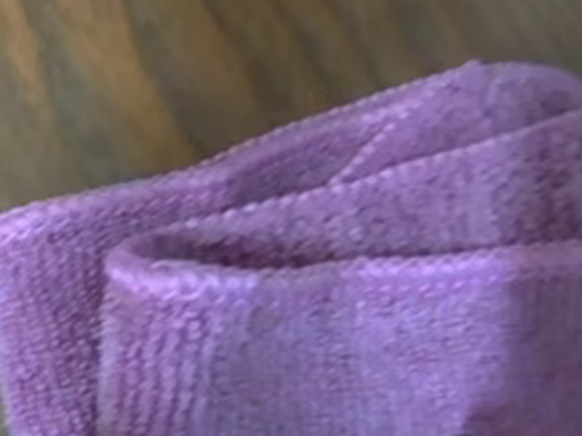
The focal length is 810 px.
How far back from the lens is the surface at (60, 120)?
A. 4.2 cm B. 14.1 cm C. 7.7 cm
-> B.
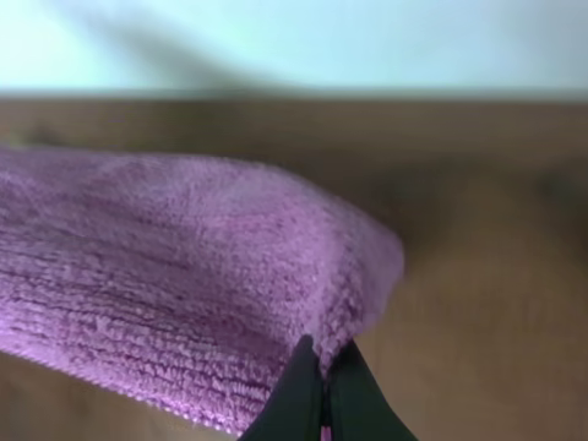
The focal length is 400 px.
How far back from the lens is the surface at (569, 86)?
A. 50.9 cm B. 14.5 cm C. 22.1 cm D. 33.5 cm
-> D.
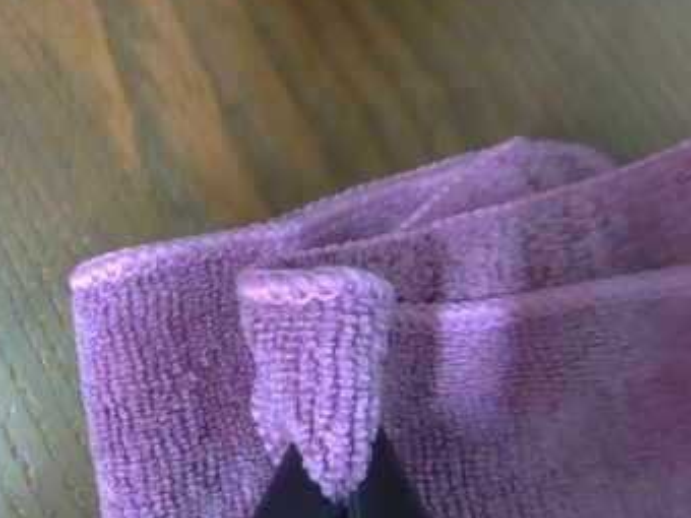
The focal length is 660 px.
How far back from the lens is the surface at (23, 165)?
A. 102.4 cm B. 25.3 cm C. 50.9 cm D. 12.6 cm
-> D.
